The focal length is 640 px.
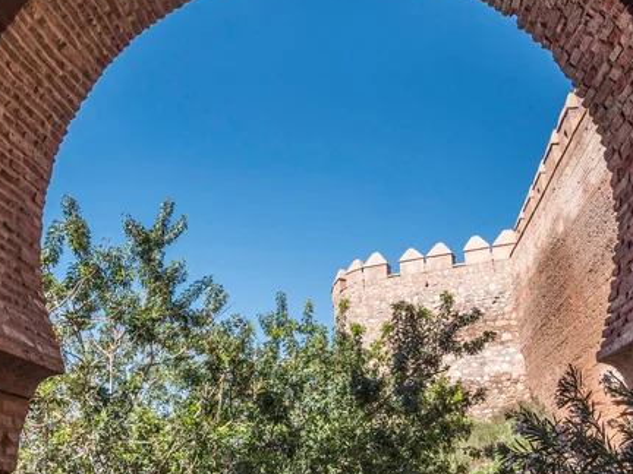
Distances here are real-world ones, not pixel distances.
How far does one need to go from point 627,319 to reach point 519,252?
16210 millimetres

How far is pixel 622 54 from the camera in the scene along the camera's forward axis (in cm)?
330

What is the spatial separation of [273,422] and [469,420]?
313cm

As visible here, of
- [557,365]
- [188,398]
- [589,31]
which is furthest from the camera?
[557,365]

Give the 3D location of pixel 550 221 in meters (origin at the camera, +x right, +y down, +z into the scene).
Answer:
(5.33, -0.35, 14.29)

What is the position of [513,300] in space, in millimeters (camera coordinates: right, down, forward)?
(6111, 1975, 19515)

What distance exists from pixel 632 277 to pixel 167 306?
7.82 meters

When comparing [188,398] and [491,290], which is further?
[491,290]

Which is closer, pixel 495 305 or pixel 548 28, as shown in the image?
pixel 548 28

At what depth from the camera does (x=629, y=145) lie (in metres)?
3.40

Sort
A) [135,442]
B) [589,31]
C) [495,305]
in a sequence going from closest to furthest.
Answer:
[589,31] → [135,442] → [495,305]

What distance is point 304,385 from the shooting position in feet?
29.5

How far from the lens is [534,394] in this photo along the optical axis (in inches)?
688

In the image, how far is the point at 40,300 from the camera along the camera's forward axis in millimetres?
3791

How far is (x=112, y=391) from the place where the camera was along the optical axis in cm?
887

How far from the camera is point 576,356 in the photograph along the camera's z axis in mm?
12495

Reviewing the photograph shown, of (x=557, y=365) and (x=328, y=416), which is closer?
(x=328, y=416)

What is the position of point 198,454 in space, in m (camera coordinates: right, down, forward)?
(-1.40, 2.59, 7.72)

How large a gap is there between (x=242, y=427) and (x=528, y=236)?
38.6 feet

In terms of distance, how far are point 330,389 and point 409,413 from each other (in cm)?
114

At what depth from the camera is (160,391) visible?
9470 mm

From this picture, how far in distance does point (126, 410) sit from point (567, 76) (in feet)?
22.8

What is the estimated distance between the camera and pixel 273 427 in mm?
8263
